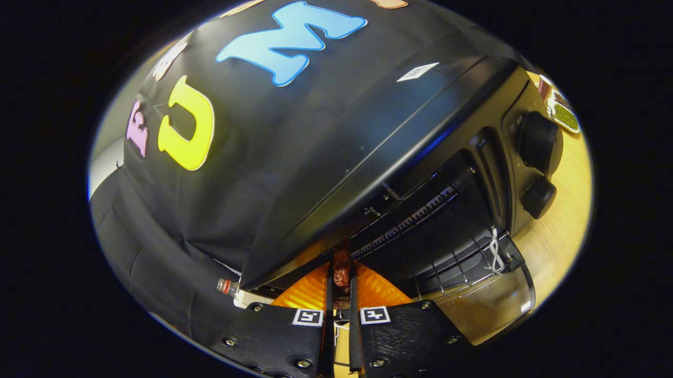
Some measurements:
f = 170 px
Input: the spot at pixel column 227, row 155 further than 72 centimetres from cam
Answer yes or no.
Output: no
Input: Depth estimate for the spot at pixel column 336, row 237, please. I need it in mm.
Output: 86 millimetres
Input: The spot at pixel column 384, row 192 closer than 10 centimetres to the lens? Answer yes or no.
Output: yes
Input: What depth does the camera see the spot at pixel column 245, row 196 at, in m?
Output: 0.473 metres
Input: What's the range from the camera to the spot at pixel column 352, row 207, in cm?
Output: 7.8 centimetres
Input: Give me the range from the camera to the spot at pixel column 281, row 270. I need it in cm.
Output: 10.6 centimetres
